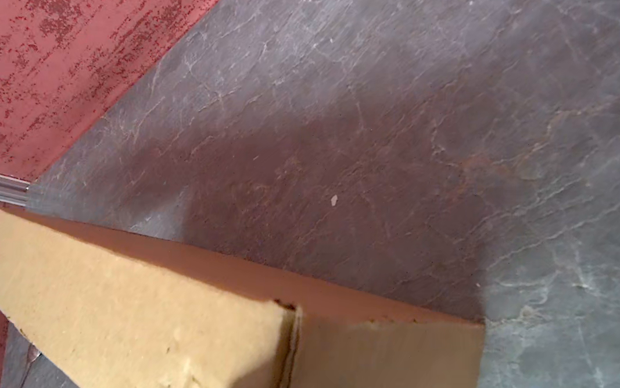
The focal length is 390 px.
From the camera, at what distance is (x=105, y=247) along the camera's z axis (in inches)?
5.99

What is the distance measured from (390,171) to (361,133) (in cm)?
3.9

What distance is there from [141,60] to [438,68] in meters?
0.447

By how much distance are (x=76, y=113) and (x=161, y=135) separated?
0.260 metres

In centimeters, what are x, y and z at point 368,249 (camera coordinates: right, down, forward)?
(3.8, 3.5, 26.3)

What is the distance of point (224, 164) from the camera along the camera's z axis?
1.246ft

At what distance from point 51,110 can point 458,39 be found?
0.615m

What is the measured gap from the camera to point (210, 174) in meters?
0.389

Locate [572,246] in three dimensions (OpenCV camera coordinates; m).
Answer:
(0.128, 0.024, 0.197)

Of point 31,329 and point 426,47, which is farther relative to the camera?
point 426,47

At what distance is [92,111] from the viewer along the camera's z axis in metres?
0.628

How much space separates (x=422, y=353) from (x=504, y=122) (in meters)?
0.146

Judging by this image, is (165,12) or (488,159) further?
(165,12)

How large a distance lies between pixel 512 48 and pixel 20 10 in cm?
52.6

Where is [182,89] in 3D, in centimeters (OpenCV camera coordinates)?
(-15.2, -11.5, 46.2)

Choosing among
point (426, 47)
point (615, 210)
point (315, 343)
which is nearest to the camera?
point (315, 343)

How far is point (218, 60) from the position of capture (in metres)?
0.428

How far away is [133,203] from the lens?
1.541ft

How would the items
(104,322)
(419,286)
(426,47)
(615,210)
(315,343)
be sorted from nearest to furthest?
(315,343)
(104,322)
(615,210)
(419,286)
(426,47)

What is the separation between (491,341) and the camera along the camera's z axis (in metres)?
0.207

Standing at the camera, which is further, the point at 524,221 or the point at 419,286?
the point at 419,286

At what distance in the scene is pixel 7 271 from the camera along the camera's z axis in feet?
0.740

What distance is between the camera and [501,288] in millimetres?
210
